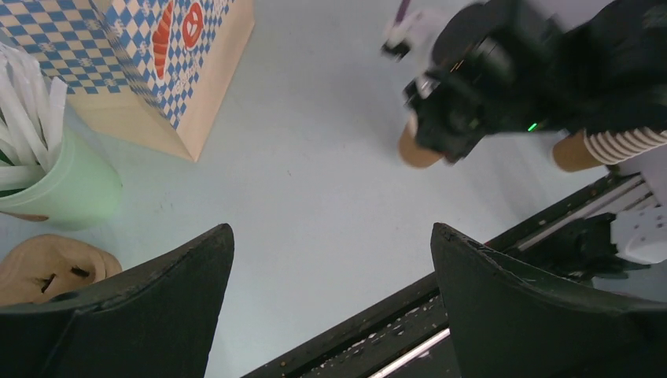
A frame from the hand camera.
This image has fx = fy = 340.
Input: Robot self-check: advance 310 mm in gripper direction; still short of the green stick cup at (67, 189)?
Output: no
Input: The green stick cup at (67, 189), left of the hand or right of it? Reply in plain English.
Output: Confirmed: left.
